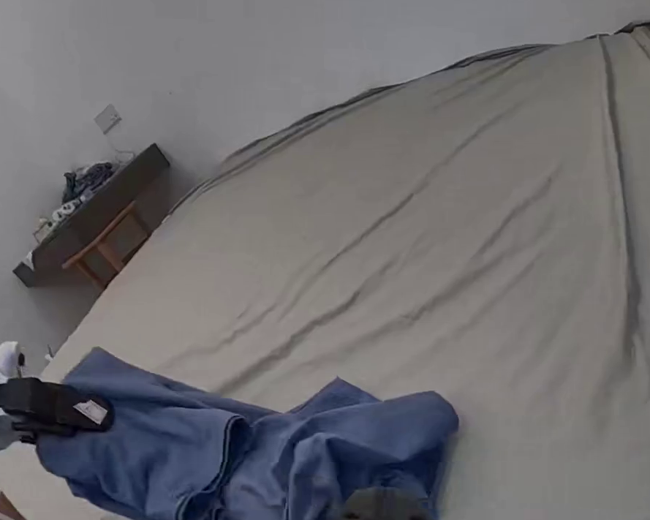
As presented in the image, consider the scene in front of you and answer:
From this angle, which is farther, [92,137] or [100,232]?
[92,137]

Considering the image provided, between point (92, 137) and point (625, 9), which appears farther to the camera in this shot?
point (92, 137)

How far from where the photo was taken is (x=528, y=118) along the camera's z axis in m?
0.687

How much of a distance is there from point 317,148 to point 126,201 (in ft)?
3.355

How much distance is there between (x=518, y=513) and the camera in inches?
8.64

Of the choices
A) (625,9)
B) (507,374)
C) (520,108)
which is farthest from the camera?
(625,9)

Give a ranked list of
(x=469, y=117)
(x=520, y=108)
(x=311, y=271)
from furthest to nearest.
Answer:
(x=469, y=117)
(x=520, y=108)
(x=311, y=271)

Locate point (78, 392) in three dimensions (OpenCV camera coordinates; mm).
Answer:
(-261, 126, 374)

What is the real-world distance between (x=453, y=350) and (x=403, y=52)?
123.7 centimetres

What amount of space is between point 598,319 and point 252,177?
3.723 feet

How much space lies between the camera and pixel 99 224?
1608mm

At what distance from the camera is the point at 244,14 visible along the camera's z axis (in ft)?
4.528

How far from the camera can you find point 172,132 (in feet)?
6.003

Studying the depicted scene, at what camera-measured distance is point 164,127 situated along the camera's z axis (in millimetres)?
1832

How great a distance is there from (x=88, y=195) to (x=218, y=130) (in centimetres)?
63.4

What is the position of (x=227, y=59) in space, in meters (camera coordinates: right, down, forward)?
(-0.396, -0.792, 1.523)

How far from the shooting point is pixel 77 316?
2.261 meters

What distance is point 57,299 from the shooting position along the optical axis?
7.173ft

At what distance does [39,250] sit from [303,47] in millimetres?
1463

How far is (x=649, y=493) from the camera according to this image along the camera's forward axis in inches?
7.00

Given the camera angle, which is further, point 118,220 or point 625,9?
point 118,220

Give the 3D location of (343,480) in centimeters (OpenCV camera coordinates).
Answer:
(1.0, 15.7, 27.1)

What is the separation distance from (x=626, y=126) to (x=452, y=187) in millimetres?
304
